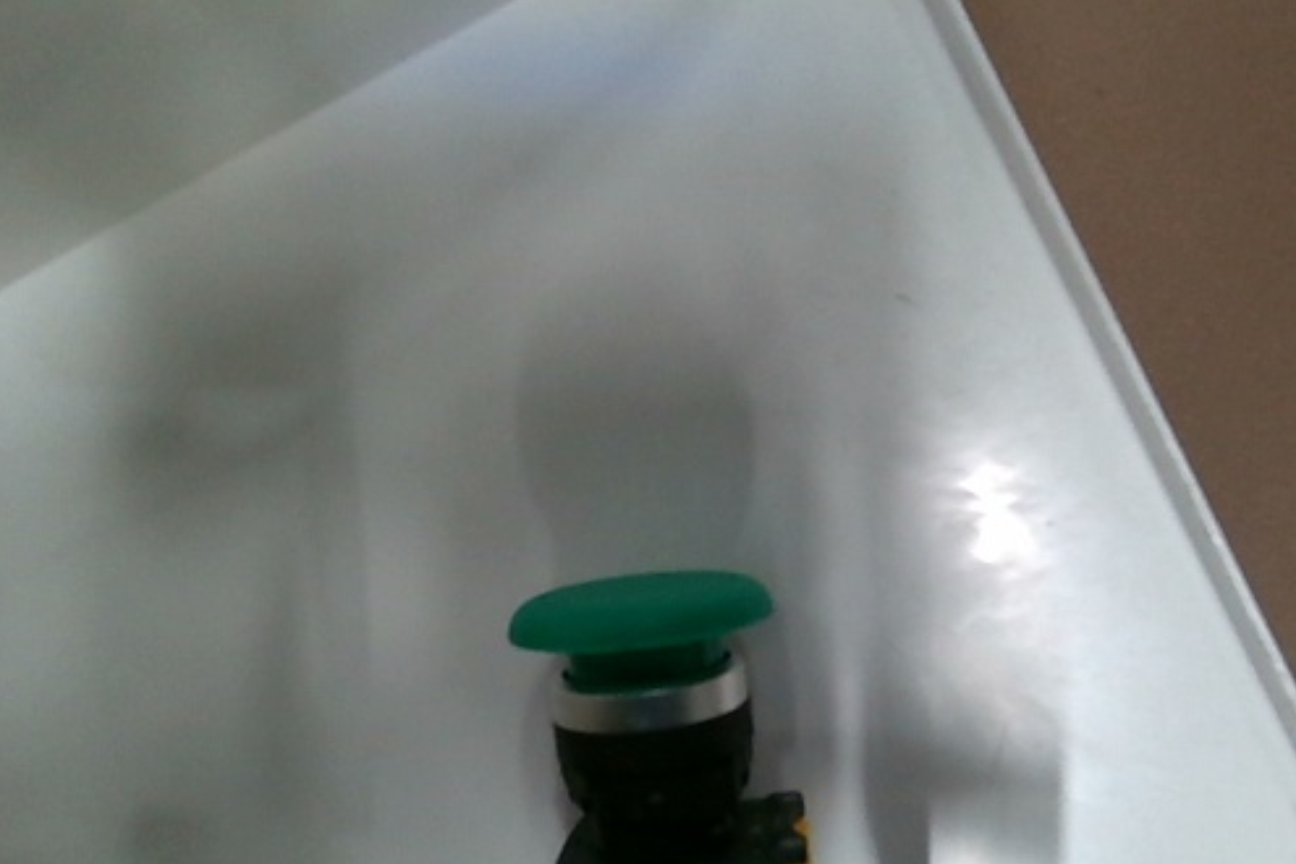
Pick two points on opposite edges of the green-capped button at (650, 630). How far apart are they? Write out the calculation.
True size ≈ 3.9 cm
Endpoints: (515, 643), (757, 621)
Size in the image = √((757 − 515)² + (643 − 621)²) = 243 px
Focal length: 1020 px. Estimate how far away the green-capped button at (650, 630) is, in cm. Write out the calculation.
Depth = focal length × true size / size in the image = 1020 × 3.9 / 243 = 16.4 cm
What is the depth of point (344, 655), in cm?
19.4
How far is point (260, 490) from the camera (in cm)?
19.4
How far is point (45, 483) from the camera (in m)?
0.197
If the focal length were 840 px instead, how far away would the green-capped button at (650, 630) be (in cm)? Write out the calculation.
Depth = focal length × true size / size in the image = 840 × 3.9 / 243 = 13.5 cm
